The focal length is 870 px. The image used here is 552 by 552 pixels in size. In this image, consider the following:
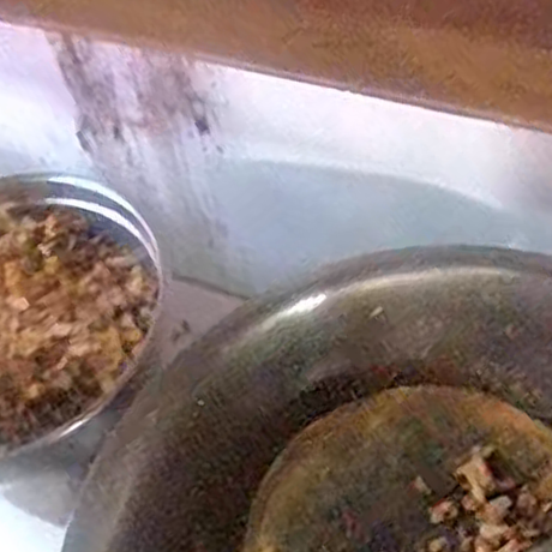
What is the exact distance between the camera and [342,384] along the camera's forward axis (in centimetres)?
78.6

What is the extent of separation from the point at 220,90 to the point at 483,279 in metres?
0.375

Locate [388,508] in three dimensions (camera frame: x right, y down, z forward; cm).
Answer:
(9.0, 18.4, 71.3)

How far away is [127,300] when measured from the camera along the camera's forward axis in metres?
0.848

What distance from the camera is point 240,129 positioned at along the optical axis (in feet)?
3.198

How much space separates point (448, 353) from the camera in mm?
790

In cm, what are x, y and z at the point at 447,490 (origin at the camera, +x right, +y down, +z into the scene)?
(13.8, 17.0, 71.5)

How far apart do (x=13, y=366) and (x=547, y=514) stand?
18.27 inches

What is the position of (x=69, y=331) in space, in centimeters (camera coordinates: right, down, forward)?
(-19.0, 4.9, 81.0)

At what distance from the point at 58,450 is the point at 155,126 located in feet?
1.329

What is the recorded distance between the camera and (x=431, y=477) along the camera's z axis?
0.723 metres

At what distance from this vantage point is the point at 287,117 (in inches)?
37.48

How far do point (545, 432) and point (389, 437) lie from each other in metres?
0.130

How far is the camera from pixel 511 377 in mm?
788

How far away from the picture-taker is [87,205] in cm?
89.0

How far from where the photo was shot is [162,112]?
3.257ft

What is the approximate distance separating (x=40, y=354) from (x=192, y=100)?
1.096 feet

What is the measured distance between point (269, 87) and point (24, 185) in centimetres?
27.8
